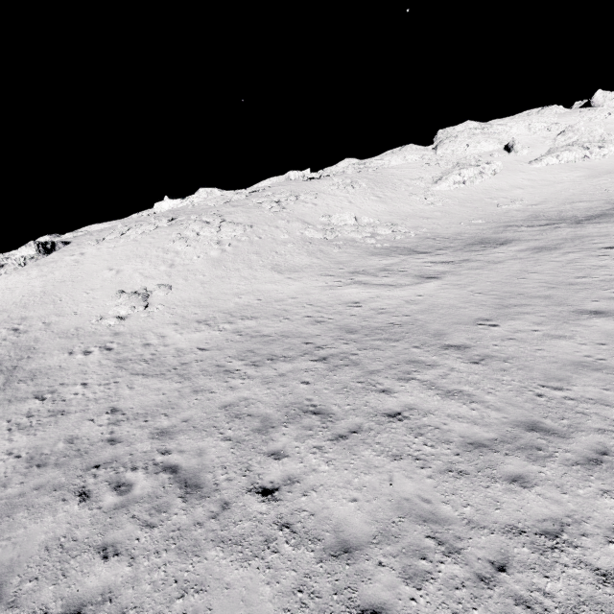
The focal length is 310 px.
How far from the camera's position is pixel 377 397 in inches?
396

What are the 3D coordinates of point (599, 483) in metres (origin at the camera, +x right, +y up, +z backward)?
(6.26, -3.77, -6.58)

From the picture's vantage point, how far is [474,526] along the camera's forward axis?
20.1ft

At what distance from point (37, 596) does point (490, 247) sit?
28304 millimetres

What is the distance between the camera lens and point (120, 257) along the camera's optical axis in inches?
1161

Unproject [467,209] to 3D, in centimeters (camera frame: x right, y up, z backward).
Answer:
(1878, 1138, -3588)

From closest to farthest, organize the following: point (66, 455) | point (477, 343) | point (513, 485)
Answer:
1. point (513, 485)
2. point (66, 455)
3. point (477, 343)

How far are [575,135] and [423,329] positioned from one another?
5728 centimetres

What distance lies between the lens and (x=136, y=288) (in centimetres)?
2392

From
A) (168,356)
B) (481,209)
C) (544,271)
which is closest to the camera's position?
(168,356)

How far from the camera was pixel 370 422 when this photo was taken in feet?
29.9

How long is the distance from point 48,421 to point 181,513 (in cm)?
833

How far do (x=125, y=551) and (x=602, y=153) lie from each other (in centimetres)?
6295

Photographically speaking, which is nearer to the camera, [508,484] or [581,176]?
[508,484]

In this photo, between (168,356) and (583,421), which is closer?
(583,421)

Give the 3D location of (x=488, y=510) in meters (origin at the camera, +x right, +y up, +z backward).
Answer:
(3.76, -4.22, -6.35)

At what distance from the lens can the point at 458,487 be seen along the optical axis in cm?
689

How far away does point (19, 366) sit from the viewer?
643 inches

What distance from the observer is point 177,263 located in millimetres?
26922

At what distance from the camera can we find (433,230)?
100 ft

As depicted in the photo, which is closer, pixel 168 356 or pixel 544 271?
pixel 168 356

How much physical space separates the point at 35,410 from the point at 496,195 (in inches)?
1881

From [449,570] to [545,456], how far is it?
3.83m
